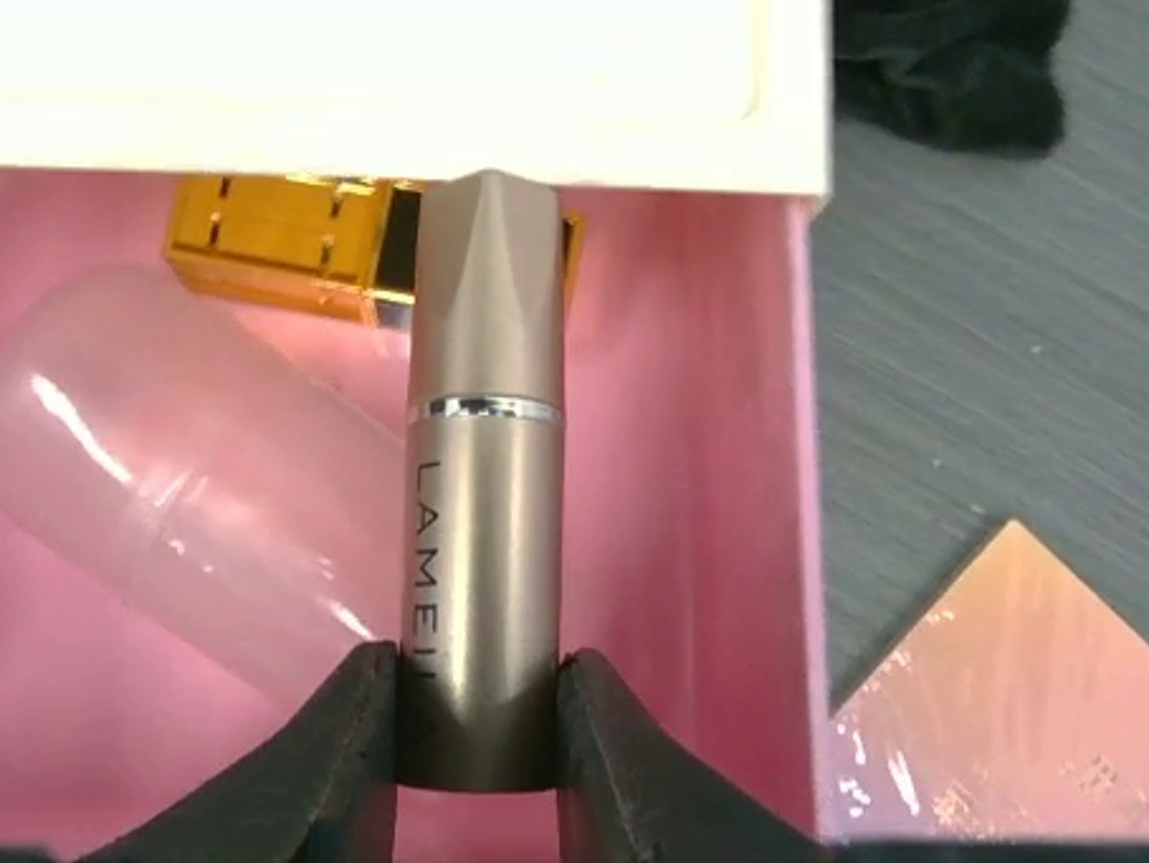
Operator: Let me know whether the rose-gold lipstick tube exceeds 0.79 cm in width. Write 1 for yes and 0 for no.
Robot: 1
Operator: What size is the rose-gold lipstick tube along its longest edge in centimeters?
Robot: 7.9 cm.
